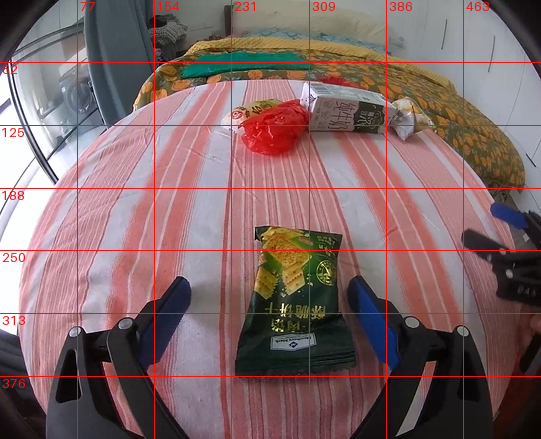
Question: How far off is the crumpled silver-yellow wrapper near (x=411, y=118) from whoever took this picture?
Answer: 20.9 centimetres

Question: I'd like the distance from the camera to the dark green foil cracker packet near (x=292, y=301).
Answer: 9.6 centimetres

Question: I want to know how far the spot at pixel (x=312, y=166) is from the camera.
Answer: 18.0 centimetres

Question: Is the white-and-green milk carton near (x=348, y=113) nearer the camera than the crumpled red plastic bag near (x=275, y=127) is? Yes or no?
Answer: no

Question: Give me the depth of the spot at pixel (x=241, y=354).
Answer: 8.1 centimetres

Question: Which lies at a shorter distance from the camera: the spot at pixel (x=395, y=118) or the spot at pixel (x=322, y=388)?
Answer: the spot at pixel (x=322, y=388)

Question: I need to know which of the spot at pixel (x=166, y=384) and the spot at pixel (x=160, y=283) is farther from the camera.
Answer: the spot at pixel (x=160, y=283)

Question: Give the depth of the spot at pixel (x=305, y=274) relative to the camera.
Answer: 10.1 centimetres

